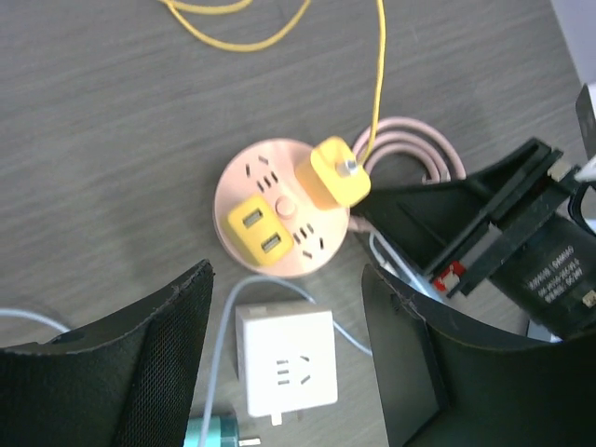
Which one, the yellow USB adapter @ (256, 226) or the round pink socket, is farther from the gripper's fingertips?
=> round pink socket
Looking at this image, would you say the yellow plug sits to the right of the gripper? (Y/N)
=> Y
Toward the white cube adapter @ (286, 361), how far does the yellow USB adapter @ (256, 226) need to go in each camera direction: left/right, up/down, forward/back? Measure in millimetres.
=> 17 to the right, 84 down, 8 forward
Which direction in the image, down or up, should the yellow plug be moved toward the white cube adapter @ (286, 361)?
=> down
